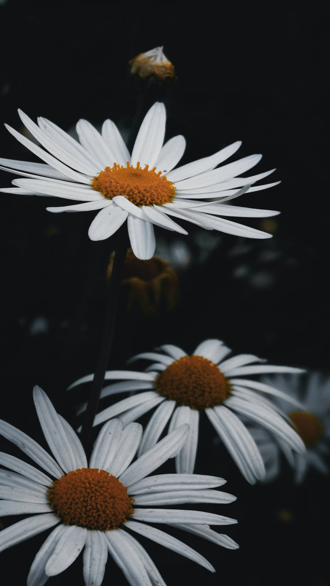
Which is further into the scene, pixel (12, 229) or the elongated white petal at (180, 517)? Probably pixel (12, 229).
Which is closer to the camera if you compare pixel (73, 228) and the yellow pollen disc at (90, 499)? Closer: the yellow pollen disc at (90, 499)
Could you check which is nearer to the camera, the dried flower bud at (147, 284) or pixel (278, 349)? It's the dried flower bud at (147, 284).
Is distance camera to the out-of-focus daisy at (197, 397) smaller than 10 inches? Yes.
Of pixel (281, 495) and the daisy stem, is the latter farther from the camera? No.
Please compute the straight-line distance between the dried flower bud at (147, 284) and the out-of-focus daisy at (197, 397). 1.5 inches or so.
